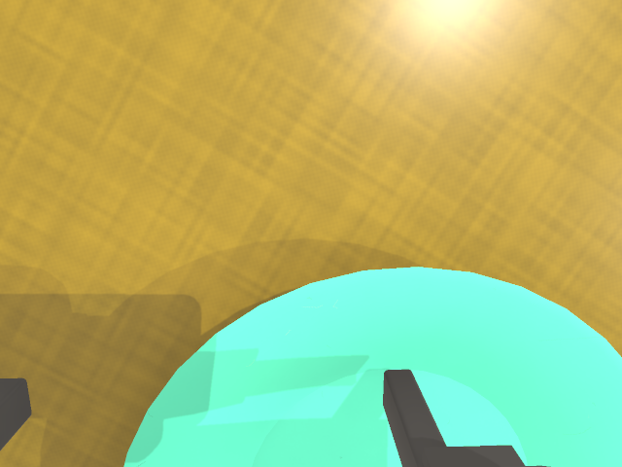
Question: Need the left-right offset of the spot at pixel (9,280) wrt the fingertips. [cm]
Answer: left: 5.7 centimetres

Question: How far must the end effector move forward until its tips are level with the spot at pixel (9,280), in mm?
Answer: 15 millimetres

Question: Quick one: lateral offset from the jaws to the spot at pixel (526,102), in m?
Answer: right: 0.087 metres

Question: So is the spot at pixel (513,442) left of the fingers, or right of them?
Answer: right

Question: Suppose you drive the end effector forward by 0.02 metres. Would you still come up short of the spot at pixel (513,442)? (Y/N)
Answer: N

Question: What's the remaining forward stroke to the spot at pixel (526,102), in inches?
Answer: 0.7 inches

